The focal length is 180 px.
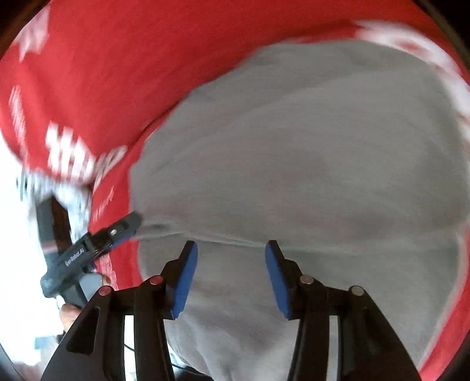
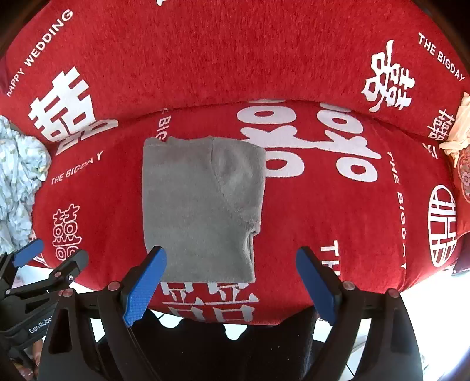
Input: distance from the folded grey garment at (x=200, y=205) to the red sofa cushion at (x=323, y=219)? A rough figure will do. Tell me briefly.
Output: ~0.23 meters
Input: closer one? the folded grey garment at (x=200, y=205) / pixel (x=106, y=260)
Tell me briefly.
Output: the folded grey garment at (x=200, y=205)
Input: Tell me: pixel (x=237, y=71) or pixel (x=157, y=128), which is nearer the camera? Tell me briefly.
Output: Pixel (x=237, y=71).
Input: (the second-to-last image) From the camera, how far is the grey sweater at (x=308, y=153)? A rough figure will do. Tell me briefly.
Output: 0.13 meters.
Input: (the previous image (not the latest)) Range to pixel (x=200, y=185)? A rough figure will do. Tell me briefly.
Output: 0.18 meters.
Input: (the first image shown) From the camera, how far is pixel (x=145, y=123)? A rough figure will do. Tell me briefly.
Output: Maybe 0.32 meters.
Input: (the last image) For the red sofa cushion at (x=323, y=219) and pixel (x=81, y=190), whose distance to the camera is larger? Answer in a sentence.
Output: I'd go with pixel (x=81, y=190).
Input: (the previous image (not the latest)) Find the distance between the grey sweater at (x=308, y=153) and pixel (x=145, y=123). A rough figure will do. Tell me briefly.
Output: About 0.32 meters apart.
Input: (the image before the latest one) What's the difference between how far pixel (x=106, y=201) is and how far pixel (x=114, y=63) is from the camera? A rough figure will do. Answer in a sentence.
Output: Pixel (x=106, y=201) is 0.28 meters farther back.
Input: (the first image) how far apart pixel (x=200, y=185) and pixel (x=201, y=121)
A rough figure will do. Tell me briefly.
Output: Looks like 0.08 meters.
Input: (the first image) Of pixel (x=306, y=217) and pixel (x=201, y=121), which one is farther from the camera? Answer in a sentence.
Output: Pixel (x=201, y=121) is the farther one.
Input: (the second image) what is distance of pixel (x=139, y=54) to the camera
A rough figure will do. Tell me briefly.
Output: Roughly 0.23 meters.
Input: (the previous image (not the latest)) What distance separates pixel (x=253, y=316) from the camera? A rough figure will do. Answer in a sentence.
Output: I'd estimate 0.13 meters.
